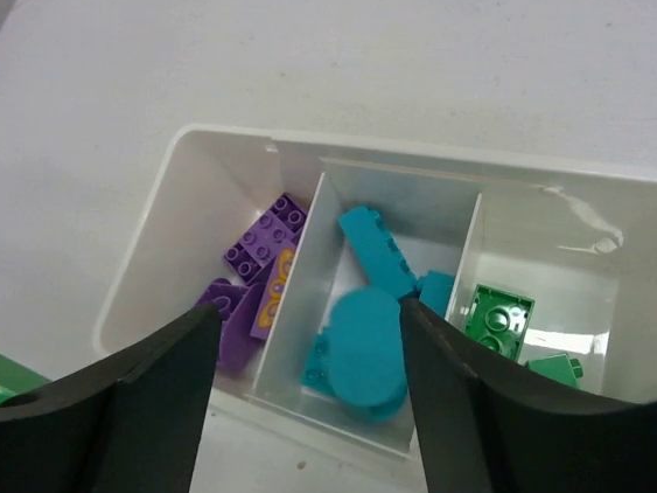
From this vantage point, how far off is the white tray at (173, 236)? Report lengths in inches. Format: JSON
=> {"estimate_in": 11.0}
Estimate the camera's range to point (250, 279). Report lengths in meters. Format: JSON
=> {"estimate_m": 0.307}
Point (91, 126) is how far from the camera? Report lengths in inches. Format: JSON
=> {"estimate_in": 17.6}
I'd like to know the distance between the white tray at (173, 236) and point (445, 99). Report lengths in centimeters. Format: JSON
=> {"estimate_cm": 20.8}
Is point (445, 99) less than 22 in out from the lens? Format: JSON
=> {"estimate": true}
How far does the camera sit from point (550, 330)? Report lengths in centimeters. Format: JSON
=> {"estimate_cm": 25.7}
